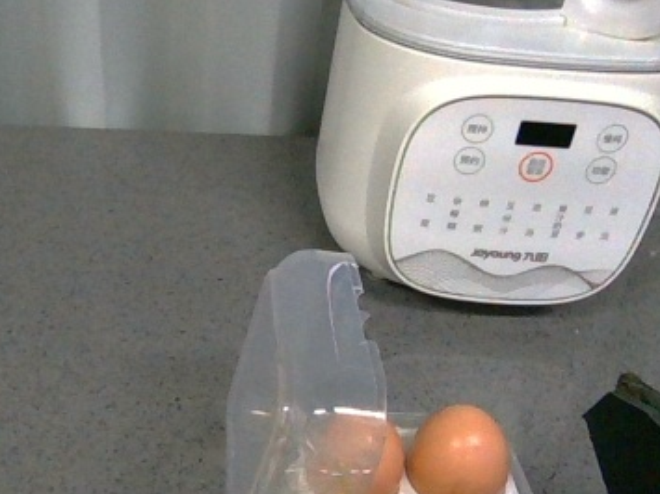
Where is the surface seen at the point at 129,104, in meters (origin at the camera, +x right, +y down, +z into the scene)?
(-0.187, -0.133, 0.674)

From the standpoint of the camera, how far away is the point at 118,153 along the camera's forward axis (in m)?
0.643

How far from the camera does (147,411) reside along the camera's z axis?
1.274 feet

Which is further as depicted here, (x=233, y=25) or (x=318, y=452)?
(x=233, y=25)

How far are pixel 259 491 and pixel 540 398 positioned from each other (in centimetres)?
25.4

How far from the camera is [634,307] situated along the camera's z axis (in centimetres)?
54.4

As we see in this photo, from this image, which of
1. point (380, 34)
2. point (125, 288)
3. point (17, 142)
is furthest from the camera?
point (17, 142)

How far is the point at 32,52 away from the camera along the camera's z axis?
63.5 centimetres

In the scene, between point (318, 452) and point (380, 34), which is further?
point (380, 34)

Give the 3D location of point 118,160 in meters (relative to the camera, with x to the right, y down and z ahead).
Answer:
(-0.185, -0.075, 0.629)

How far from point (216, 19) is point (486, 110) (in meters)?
0.319

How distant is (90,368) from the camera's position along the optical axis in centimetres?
40.7

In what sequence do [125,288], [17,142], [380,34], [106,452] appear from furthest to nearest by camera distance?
1. [17,142]
2. [125,288]
3. [380,34]
4. [106,452]

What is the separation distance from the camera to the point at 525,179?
0.437 meters

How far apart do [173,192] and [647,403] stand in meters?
0.530

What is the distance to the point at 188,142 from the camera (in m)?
0.679

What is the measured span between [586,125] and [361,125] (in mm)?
124

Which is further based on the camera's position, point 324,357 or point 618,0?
point 618,0

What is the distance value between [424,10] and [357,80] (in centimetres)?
5.5

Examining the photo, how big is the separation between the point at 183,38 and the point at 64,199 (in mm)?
189

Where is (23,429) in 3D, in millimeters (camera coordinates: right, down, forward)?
(-157, 94, 364)

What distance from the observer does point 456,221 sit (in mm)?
449

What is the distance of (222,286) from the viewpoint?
1.617 ft
